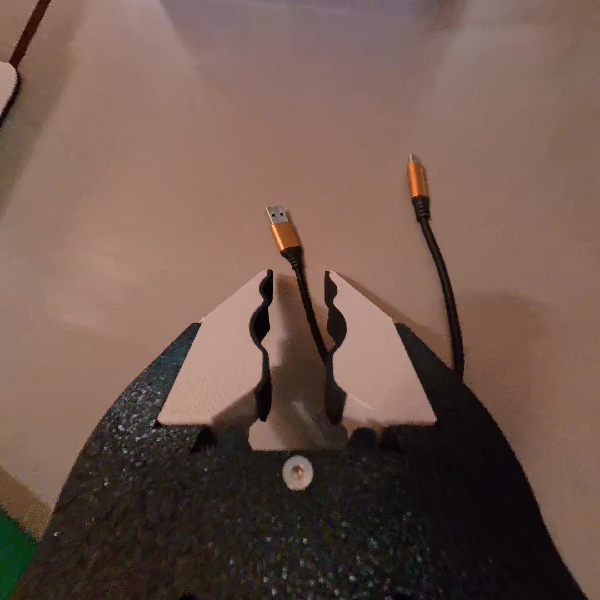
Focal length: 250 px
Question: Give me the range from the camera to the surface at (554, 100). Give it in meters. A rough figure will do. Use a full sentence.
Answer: The camera is separated from the surface at (554, 100) by 0.14 m.

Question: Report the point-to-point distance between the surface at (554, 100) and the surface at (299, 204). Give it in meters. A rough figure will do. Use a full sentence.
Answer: The estimated distance from the surface at (299, 204) to the surface at (554, 100) is 0.15 m.

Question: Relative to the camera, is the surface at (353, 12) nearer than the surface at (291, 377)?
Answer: no

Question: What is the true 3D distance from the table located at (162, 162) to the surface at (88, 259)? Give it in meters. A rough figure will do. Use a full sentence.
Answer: Measured point to point, the table located at (162, 162) and the surface at (88, 259) are 0.10 m apart.

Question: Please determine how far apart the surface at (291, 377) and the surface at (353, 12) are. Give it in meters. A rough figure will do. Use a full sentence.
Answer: Going straight from the surface at (291, 377) to the surface at (353, 12) covers 0.26 m.

